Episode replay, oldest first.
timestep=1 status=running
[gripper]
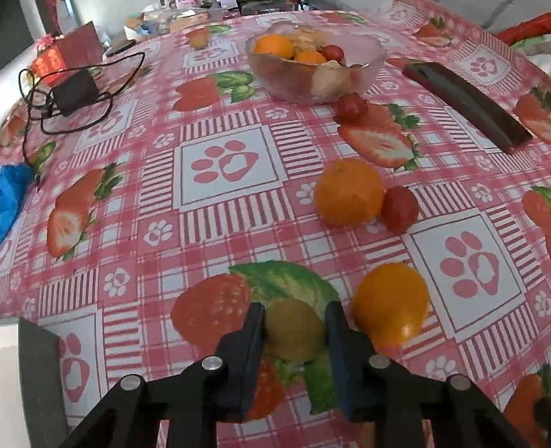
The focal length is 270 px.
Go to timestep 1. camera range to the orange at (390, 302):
9.4 cm
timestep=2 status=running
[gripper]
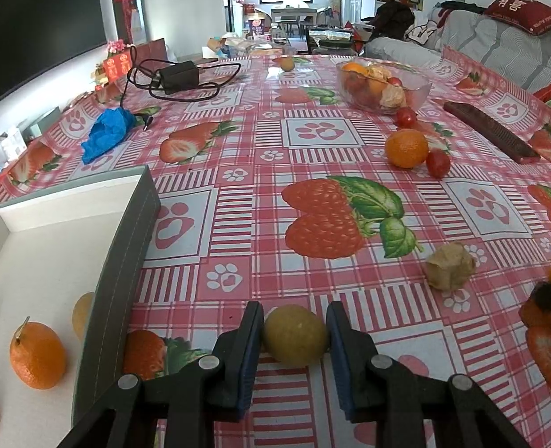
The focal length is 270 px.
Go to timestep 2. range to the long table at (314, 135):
25.6 cm
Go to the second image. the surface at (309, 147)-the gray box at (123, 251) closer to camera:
The gray box at (123, 251)
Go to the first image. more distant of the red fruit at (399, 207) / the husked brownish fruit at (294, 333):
The red fruit
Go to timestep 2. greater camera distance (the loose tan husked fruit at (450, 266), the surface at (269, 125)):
The surface at (269, 125)
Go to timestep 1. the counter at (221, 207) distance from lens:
16.5 cm
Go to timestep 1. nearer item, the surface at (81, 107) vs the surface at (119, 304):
The surface at (119, 304)
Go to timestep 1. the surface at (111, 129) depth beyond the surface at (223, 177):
5.7 cm
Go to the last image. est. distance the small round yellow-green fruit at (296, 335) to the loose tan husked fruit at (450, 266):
8.4 cm
